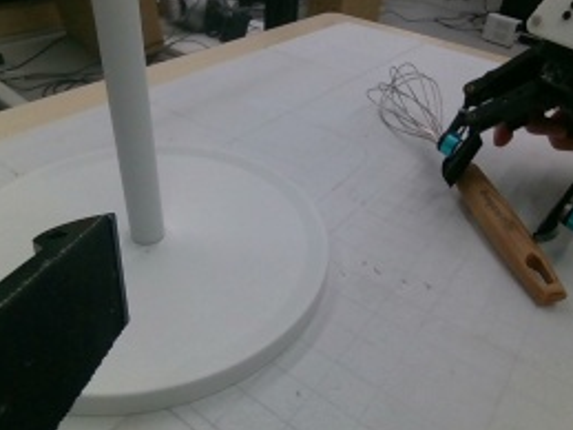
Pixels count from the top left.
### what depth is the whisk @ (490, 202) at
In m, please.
About 0.32 meters from the camera.

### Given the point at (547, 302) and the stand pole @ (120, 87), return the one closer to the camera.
Going with the stand pole @ (120, 87).

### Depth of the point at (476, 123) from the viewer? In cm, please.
Depth: 34 centimeters.

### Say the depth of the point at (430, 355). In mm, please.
240 millimeters from the camera.

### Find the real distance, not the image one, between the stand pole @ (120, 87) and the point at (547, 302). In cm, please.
Somewhere around 26 centimeters.

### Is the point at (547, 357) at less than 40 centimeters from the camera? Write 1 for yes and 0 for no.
1

